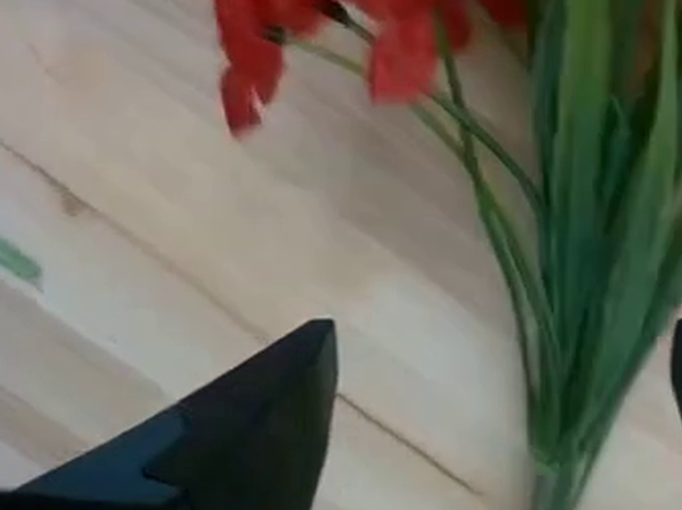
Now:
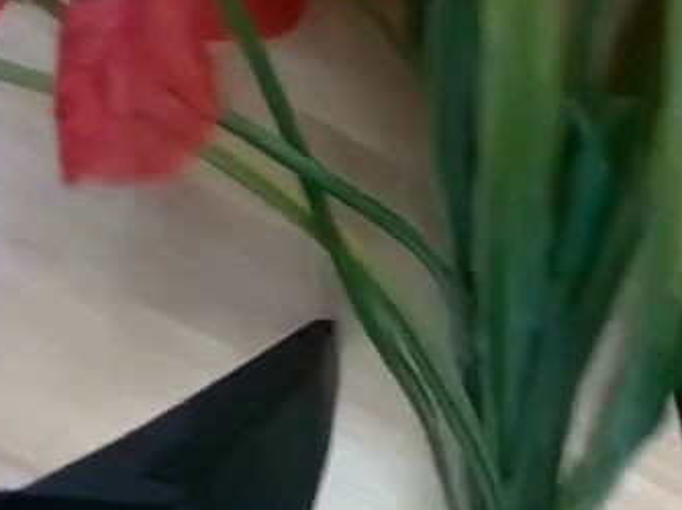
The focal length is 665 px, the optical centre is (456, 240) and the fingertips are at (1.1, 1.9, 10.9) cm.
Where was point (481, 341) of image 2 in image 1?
[553, 247]
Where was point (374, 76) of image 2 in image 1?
[507, 76]
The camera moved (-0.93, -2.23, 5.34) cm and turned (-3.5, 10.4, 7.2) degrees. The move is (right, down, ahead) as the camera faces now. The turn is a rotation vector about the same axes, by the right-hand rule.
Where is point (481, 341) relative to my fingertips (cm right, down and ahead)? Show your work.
Match in image 1: (553, 247)
Lens distortion: small
Corrected for the turn = (553, 247) rotated by (3.5, -10.4, -7.2) degrees = (430, 202)
Shift in y = 202 − 341 = -139 px
Pixels from centre = 202 − 240 = -38 px
Depth = (focal length × move down − pixels from centre × move ahead) / shift = (665 × (-2.23) − (-38) × 5.34) / (-139) = (-1482.95 − (-202.92)) / (-139) = -1280.03 / (-139) = 9.2 cm
Right of the camera = (x − centre x) × depth / focal length = (481 − 456) × 9.2 / 665 = 0.3 cm
Down from the camera = (y − centre y) × depth / focal length = (341 − 240) × 9.2 / 665 = 1.4 cm
From the fingertips = (right, down, depth) − fingertips = (0.3, 1.4, 9.2) − (1.1, 1.9, 10.9) = (-0.8, -0.5, -1.7) cm
If I closed now, would that point be between the fingertips? maybe
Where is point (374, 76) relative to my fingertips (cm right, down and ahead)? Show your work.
Match in image 1: (507, 76)
Lens distortion: small
Corrected for the turn = (507, 76) rotated by (3.5, -10.4, -7.2) degrees = (362, 34)
Shift in y = 34 − 76 = -42 px
Pixels from centre = 34 − 240 = -206 px
Depth = (focal length × move down − pixels from centre × move ahead) / shift = (665 × (-2.23) − (-206) × 5.34) / (-42) = (-1482.95 − (-1100.04)) / (-42) = -382.91 / (-42) = 9.1 cm
Right of the camera = (x − centre x) × depth / focal length = (374 − 456) × 9.1 / 665 = -1.1 cm
Down from the camera = (y − centre y) × depth / focal length = (76 − 240) × 9.1 / 665 = -2.2 cm
From the fingertips = (right, down, depth) − fingertips = (-1.1, -2.2, 9.1) − (1.1, 1.9, 10.9) = (-2.2, -4.1, -1.8) cm
If I closed now, would that point be between the fingertips? no
